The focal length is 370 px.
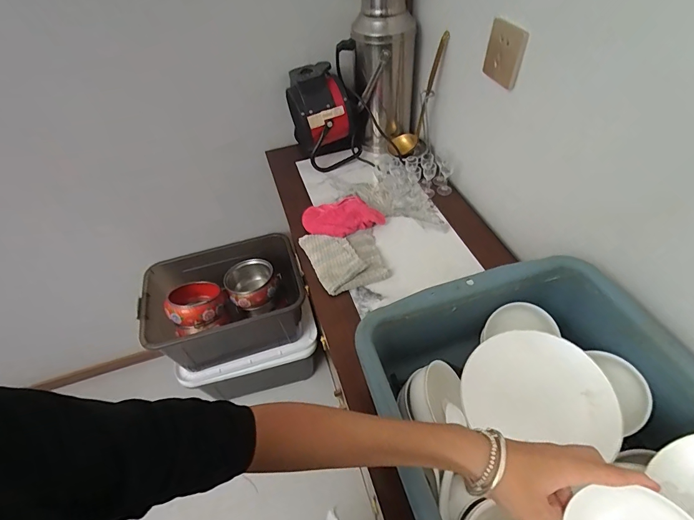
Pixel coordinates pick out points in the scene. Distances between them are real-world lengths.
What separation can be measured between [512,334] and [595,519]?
8.96 inches

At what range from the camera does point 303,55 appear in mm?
935

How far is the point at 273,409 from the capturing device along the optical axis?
363mm

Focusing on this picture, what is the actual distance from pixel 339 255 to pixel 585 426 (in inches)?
19.84

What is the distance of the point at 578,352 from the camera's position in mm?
516

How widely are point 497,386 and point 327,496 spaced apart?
110.0cm

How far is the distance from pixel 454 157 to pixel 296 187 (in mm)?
445

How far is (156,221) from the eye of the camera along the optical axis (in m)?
1.100

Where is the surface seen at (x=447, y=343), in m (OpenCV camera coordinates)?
(0.168, 0.141, 0.623)

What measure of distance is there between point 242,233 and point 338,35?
68.1cm

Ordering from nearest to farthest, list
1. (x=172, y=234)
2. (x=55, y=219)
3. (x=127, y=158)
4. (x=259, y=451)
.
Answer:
(x=259, y=451), (x=127, y=158), (x=55, y=219), (x=172, y=234)

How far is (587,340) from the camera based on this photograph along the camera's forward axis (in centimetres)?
58.1

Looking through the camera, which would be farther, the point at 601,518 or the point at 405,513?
the point at 405,513

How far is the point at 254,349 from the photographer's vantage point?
1.347 m

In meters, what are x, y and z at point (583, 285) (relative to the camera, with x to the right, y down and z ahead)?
(0.361, 0.039, 0.568)

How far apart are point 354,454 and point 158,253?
3.721 ft

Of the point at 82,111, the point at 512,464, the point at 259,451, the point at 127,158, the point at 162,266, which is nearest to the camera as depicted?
the point at 512,464

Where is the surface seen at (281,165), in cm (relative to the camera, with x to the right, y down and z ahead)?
(-19.6, -28.2, 111.0)

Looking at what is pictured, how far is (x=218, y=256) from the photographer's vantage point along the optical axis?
1360 millimetres

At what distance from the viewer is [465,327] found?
60.8 cm

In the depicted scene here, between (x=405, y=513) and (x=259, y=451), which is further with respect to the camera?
(x=405, y=513)

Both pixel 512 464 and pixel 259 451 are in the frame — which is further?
pixel 259 451

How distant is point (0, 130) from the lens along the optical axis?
0.644 meters
